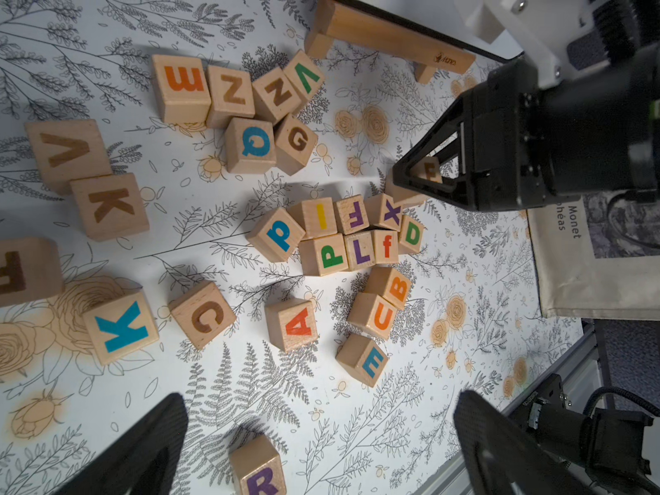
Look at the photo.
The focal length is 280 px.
Tell me whether the white flower-print table cover at pixel <23, 406> sits left of the fingers.
[a] No
[b] Yes
=> b
Up or down relative to the camera picture to get the arm pointing at the pale block at pixel <109, 200>?
[a] down
[b] up
=> b
Relative to the hand, does the pale block at pixel <109, 200> fall on the left or right?
[a] right
[b] left
=> b
What's the image-vertical offset of the white flower-print table cover at pixel <23, 406> from the gripper's line in the wrist camera?
[a] up 0.055 metres
[b] down 0.055 metres
=> b
Tool tip moves 0.02 metres along its heading. Still short of the white flower-print table cover at pixel <23, 406> afterwards?
[a] Yes
[b] No
=> a
how far ahead of the gripper tips is the pale block at pixel <109, 200> along its axis
[a] 0.087 metres
[b] 0.052 metres
[c] 0.031 metres
=> a
